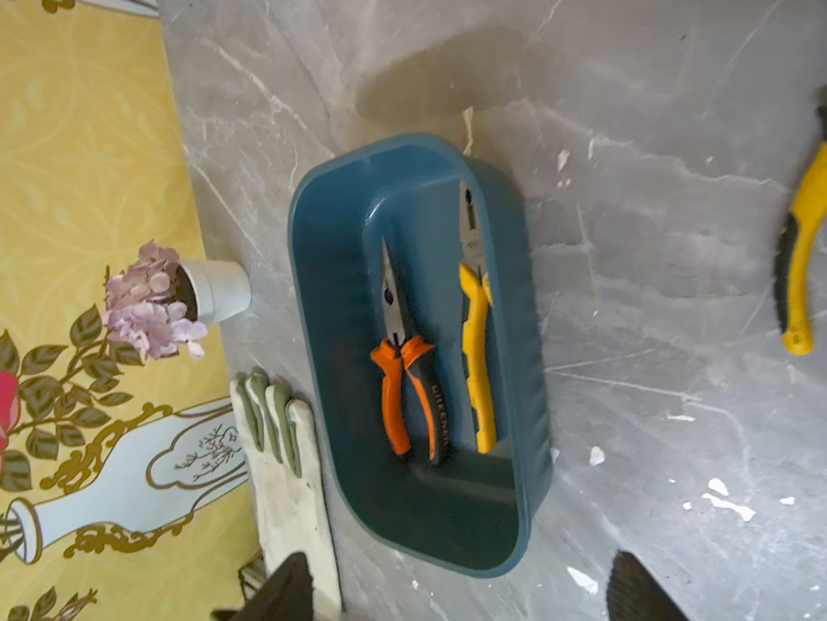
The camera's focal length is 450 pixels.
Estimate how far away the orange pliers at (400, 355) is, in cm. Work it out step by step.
True size ≈ 5.0 cm
Endpoints: (373, 361), (434, 348)
Apparent size = sqrt((434 - 373)^2 + (361 - 348)^2) = 62 px
Distance from the camera = focal length * true size / apparent size = 450 * 5.0 / 62 = 36.3 cm
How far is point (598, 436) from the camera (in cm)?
27.9
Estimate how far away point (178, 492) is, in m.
0.561
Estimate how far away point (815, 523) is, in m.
0.222
